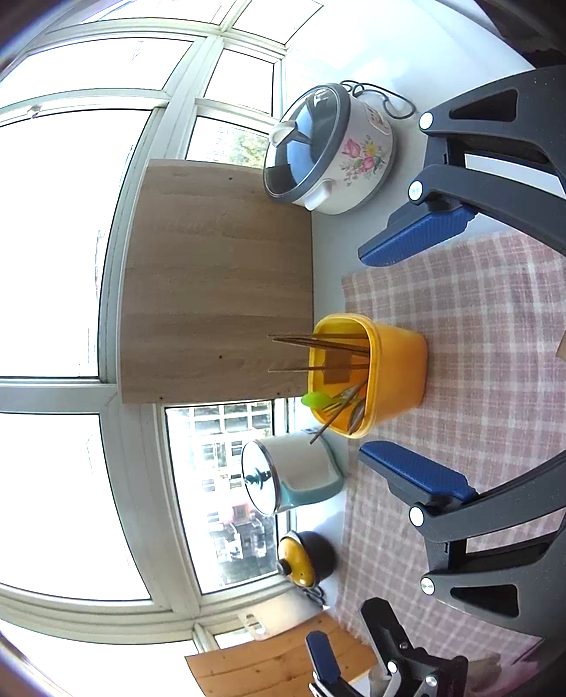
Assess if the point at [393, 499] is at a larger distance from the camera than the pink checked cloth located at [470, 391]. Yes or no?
Yes
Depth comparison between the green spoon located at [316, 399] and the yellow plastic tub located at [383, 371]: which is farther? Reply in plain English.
For the green spoon located at [316, 399] versus the yellow plastic tub located at [383, 371], the deeper object is the green spoon.
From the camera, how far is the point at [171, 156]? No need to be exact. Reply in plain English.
Seen from the camera, the point at [171, 156] lies at a depth of 20 in.
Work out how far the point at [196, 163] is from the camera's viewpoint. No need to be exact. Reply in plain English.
The point at [196, 163] has a depth from the camera of 19 in.
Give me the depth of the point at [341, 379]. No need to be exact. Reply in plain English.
In this image, the depth of the point at [341, 379] is roughly 15 in.
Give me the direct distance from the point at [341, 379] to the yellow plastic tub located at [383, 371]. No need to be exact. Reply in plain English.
The segment joining the point at [341, 379] and the yellow plastic tub located at [383, 371] has a length of 5 in.
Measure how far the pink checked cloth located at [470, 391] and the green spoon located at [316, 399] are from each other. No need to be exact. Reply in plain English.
As the crow flies, the pink checked cloth located at [470, 391] to the green spoon located at [316, 399] is 8 in.
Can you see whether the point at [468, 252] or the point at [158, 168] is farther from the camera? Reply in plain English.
Of the pair the point at [468, 252] and the point at [158, 168], the one farther out is the point at [158, 168].
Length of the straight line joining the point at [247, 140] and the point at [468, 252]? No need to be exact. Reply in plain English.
The vector from the point at [247, 140] to the point at [468, 252] has a length of 32 in.
